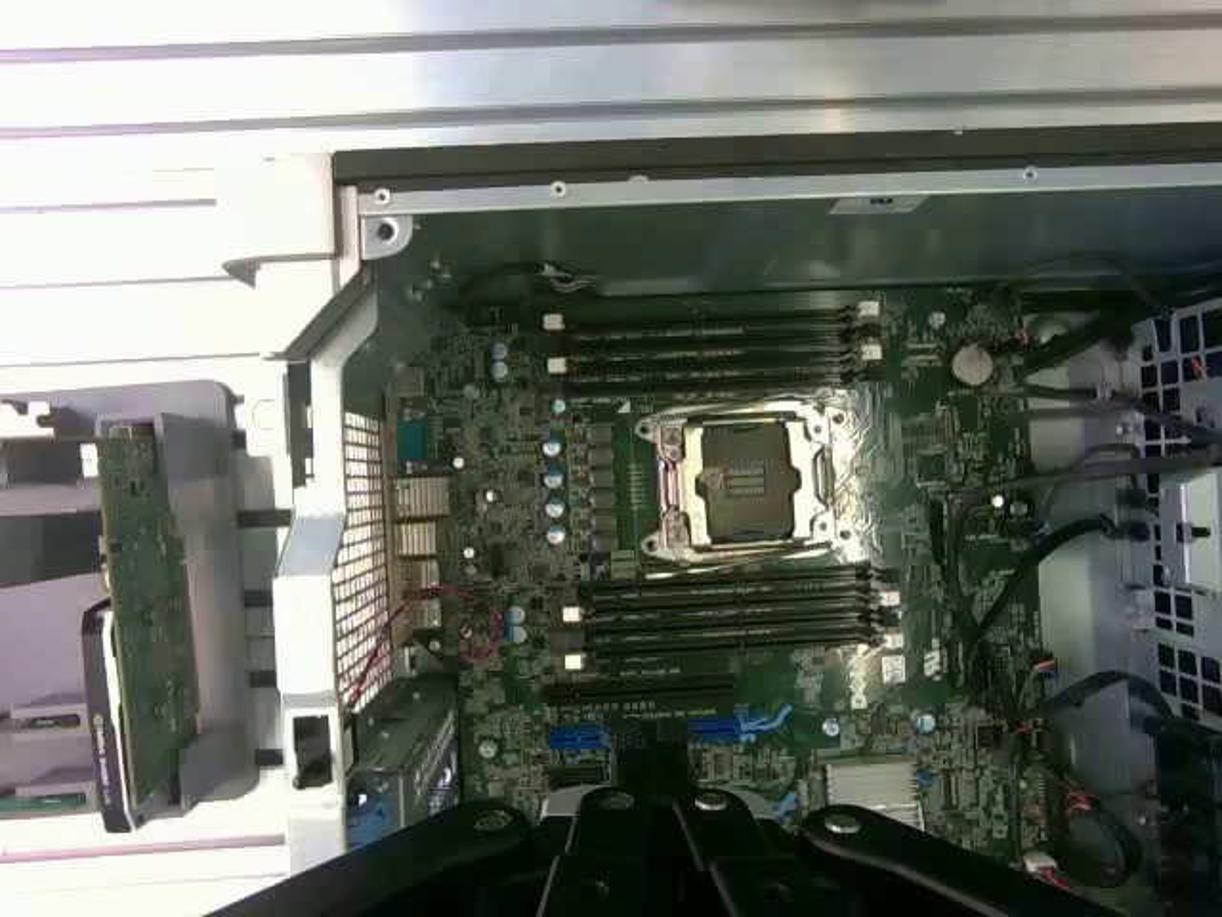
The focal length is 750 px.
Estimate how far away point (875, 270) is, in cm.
33.9
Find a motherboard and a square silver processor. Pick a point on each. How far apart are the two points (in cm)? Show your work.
Motherboard: pixel (673, 501), depth ~ 35.7 cm
Square silver processor: pixel (745, 472), depth ~ 36.1 cm
Difference across the image ~ 3.8 cm
Depth difference = 36.1 - 35.7 = 0.4 cm
Distance = sqrt(difference across the image**2 + depth difference**2) = sqrt(3.8**2 + 0.4**2) = 3.8 cm
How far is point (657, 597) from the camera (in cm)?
35.9
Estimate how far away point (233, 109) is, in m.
0.381
